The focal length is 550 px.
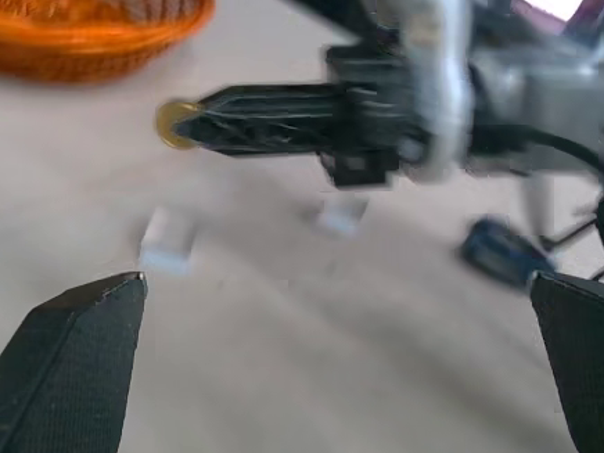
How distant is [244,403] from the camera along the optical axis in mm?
265

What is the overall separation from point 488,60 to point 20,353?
0.234 metres

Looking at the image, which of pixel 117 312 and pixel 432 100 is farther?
pixel 432 100

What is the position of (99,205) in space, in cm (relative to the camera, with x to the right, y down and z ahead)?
(-12.7, -1.3, 34.2)

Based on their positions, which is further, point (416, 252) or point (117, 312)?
point (416, 252)

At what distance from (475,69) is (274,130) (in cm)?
9.2

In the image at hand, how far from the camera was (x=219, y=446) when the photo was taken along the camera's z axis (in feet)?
0.801

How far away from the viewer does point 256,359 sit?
0.288 m

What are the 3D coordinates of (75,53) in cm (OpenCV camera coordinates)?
(-15.5, -11.9, 37.9)

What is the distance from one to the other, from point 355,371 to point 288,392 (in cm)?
4.3

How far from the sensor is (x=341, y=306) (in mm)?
338

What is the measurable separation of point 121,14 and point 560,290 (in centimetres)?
53.6

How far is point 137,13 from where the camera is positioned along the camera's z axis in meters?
0.538

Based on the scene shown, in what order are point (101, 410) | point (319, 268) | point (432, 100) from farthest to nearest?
point (319, 268) → point (432, 100) → point (101, 410)

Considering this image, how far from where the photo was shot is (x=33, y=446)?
0.058 m

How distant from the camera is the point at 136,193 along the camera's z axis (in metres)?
0.362

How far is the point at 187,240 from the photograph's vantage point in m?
0.335

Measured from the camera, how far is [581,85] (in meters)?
0.245

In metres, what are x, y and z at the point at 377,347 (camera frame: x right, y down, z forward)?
(0.044, 0.071, 0.321)

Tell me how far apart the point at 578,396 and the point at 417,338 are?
257 mm

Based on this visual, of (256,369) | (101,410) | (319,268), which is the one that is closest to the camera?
(101,410)

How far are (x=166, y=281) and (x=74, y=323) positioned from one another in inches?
9.64
